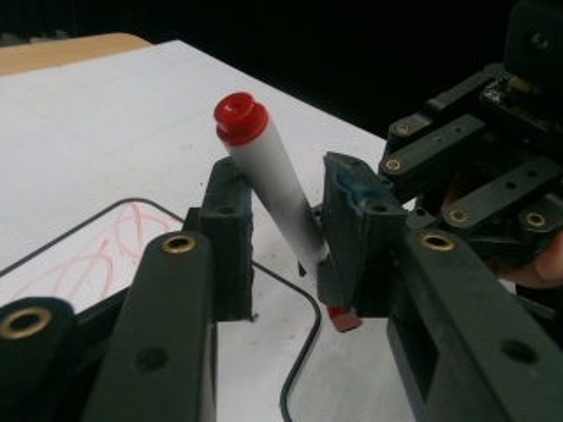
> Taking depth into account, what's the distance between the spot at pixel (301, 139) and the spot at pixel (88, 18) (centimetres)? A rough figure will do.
108 cm
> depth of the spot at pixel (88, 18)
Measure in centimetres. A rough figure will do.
115 cm
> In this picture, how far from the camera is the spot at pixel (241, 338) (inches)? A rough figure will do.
8 in
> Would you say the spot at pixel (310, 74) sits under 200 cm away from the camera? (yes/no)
yes
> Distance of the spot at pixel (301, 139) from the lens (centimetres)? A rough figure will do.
43 cm
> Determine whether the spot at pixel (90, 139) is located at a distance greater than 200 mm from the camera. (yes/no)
yes
